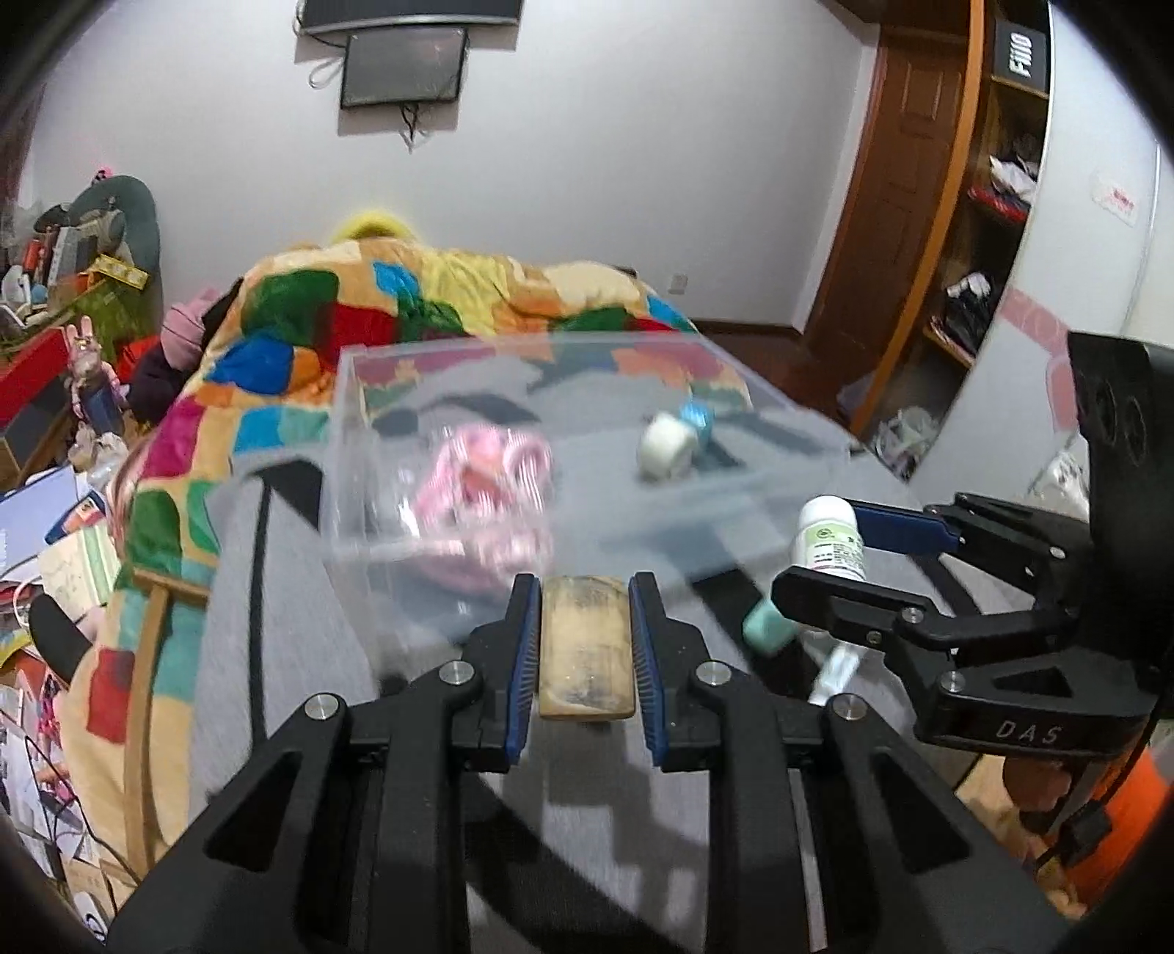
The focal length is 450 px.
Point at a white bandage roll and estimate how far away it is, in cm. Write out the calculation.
Location: (670, 442)
Edges: (651, 478), (681, 420)
Span in the image = sqrt((681 - 651)^2 + (478 - 420)^2) = 65 px
Real span ≈ 4.1 cm
Distance = focal length * real span / span in the image = 450 * 4.1 / 65 = 28.4 cm
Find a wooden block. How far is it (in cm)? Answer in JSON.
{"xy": [585, 664], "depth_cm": 10.1}
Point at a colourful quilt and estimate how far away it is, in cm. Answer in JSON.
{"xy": [263, 385], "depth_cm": 47.0}
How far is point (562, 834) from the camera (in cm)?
12.5
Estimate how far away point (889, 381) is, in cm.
122.6
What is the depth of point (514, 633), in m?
0.093
